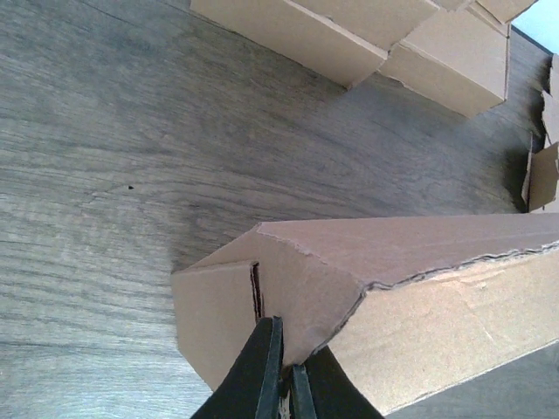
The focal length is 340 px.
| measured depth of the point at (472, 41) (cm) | 40.4 |
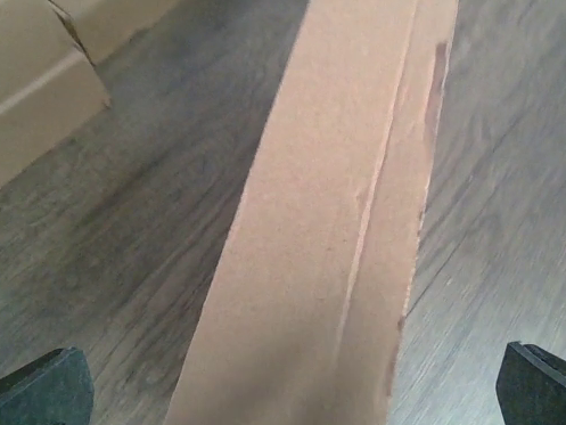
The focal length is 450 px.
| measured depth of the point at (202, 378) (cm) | 13.2 |
